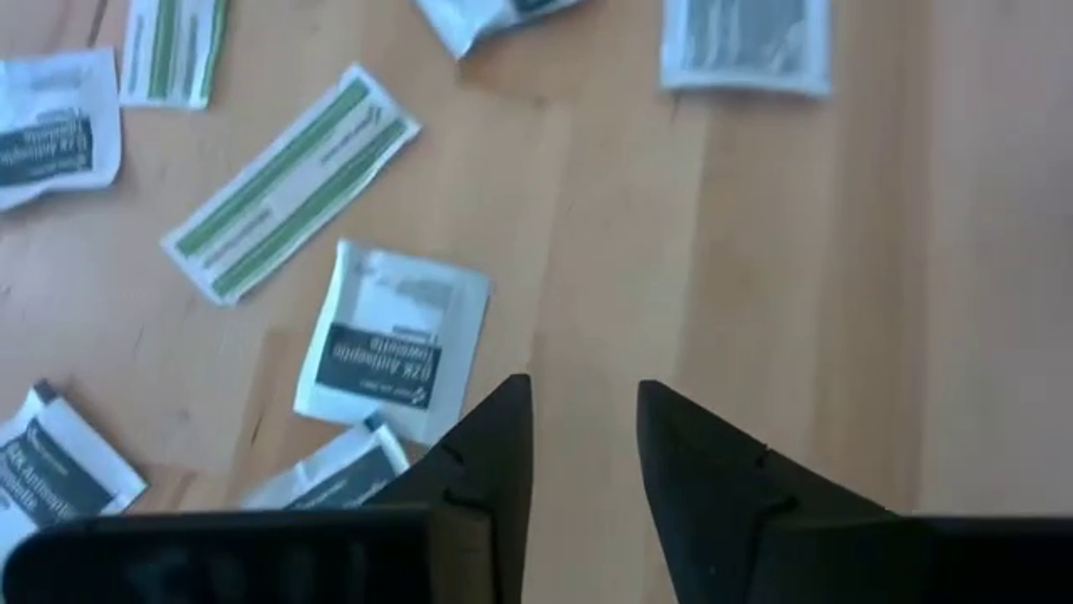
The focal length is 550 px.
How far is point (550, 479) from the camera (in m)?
0.167
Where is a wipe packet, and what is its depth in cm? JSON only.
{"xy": [319, 166], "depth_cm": 18.4}
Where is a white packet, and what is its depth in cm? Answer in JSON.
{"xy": [61, 135], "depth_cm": 18.6}
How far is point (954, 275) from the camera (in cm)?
17.4
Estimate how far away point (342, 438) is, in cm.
17.0
